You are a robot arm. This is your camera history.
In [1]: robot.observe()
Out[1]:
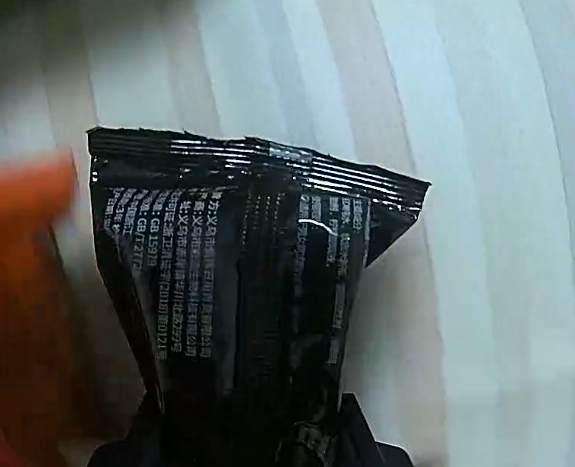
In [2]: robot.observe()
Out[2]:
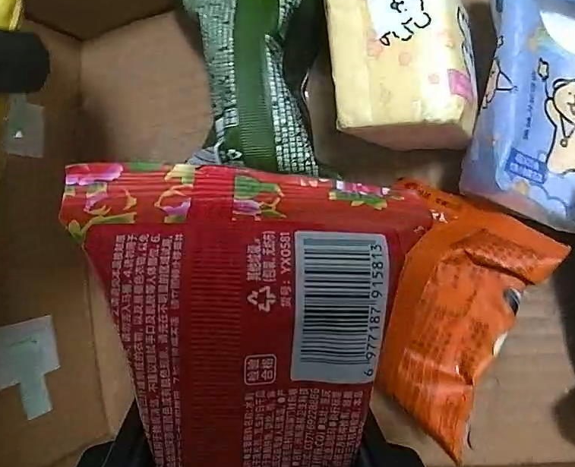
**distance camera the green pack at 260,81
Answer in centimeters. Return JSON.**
{"estimate_cm": 15.5}

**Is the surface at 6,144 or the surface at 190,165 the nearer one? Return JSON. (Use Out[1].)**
{"estimate": "surface at 190,165"}

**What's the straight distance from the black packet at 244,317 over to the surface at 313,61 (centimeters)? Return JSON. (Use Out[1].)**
{"estimate_cm": 7.1}

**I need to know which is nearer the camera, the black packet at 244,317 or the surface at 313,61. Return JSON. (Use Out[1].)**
{"estimate": "black packet at 244,317"}

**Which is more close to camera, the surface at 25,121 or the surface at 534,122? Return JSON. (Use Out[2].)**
{"estimate": "surface at 534,122"}

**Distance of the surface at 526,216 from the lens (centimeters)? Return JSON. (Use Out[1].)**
{"estimate_cm": 12.2}

